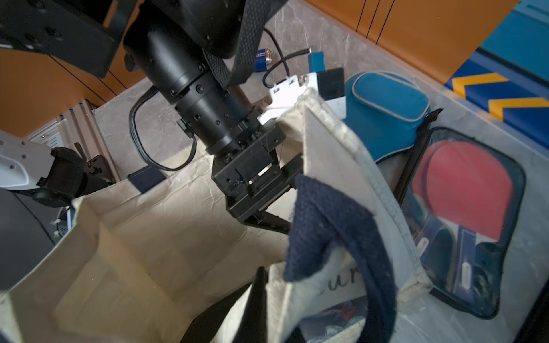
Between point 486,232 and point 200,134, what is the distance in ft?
1.534

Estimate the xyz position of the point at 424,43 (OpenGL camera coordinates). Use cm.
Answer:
(38.1, 28.3, -46.8)

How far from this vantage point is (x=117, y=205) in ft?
0.595

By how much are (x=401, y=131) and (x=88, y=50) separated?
1.536 ft

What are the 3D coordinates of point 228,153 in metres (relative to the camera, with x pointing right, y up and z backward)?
(-0.035, 0.012, -0.166)

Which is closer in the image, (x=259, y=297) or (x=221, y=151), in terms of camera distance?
(x=259, y=297)

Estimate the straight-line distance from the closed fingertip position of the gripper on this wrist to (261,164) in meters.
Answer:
0.075

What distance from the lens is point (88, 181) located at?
1.291 ft

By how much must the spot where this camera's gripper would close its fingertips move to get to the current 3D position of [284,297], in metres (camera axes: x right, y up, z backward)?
(0.005, 0.011, 0.033)

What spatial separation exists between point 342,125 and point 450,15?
52.3 centimetres

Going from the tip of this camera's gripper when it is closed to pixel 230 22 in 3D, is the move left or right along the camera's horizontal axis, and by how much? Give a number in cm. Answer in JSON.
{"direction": "left", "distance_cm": 2.5}

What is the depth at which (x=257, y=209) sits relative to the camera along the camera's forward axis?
0.143 m

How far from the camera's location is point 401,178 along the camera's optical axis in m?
0.369

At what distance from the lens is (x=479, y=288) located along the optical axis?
0.967 ft

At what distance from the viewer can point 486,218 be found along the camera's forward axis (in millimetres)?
327

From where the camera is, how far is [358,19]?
0.563 m

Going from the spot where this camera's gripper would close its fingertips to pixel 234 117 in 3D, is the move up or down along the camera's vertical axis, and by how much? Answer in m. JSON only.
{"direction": "up", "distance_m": 0.090}

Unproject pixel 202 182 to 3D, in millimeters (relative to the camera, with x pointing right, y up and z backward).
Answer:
(-80, -16, -233)

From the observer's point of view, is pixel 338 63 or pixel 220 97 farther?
pixel 338 63

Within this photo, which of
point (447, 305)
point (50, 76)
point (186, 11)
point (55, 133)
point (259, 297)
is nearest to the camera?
point (259, 297)

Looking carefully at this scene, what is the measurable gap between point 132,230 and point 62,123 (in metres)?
0.588

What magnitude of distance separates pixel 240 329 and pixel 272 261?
0.280 meters

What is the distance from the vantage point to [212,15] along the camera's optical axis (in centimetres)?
11.4

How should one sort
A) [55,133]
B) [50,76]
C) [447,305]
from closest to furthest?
[447,305] → [50,76] → [55,133]

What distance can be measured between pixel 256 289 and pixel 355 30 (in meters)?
0.728

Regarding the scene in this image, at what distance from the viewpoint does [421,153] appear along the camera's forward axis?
1.195 feet

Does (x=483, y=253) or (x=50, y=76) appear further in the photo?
(x=50, y=76)
